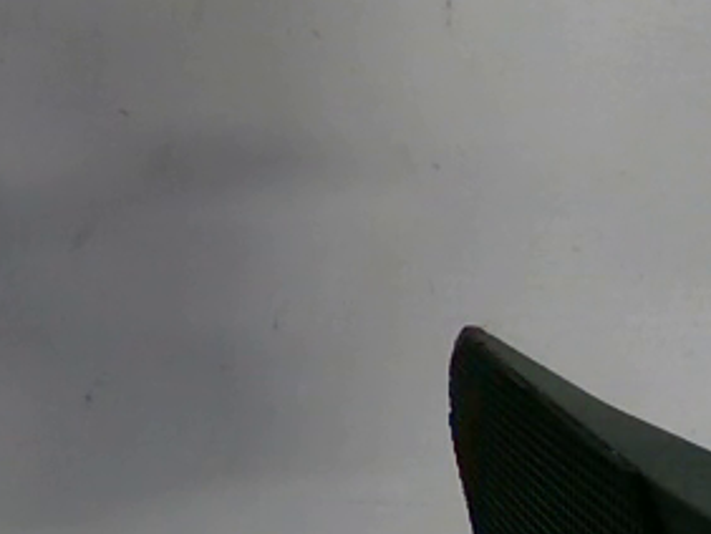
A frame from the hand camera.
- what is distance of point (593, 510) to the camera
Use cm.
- 9.8 cm, roughly.
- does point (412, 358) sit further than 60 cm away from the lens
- nope
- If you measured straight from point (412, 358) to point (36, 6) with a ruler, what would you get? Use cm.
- approx 13.7 cm
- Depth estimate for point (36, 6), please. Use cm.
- It's about 20.3 cm away.
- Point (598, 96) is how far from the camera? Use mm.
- About 280 mm.
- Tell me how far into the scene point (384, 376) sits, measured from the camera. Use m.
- The depth is 0.274 m.
